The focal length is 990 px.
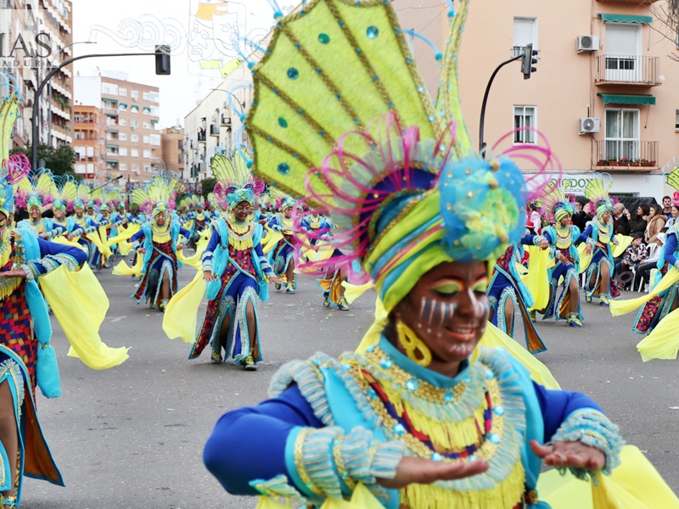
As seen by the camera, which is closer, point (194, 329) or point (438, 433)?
point (438, 433)

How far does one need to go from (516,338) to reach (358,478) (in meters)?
10.5

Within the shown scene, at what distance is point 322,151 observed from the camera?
229cm

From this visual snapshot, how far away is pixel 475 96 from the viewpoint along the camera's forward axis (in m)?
32.1

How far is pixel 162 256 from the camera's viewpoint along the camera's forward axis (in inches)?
639

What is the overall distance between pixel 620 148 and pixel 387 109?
3294 centimetres

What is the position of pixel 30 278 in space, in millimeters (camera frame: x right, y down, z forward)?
(-1730, 136, 5643)

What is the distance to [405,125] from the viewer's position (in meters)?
2.26

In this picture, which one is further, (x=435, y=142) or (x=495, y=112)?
(x=495, y=112)

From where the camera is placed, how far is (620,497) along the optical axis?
2.20 metres

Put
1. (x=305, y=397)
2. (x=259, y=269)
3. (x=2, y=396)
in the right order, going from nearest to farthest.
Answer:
1. (x=305, y=397)
2. (x=2, y=396)
3. (x=259, y=269)

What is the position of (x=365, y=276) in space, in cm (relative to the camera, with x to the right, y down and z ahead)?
(6, 5, 239)

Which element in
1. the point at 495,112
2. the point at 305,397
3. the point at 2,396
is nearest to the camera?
the point at 305,397

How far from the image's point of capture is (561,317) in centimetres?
1426

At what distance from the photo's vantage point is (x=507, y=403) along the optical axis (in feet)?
7.60

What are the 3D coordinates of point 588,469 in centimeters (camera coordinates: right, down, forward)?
(56, 48, 218)

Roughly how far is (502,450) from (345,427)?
0.39 meters

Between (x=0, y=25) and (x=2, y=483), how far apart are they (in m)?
45.9

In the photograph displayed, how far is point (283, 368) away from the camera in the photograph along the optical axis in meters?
2.23

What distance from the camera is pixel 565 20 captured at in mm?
32798

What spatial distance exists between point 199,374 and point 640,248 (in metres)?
12.1

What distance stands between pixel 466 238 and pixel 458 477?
48cm

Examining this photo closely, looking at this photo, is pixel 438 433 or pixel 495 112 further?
pixel 495 112
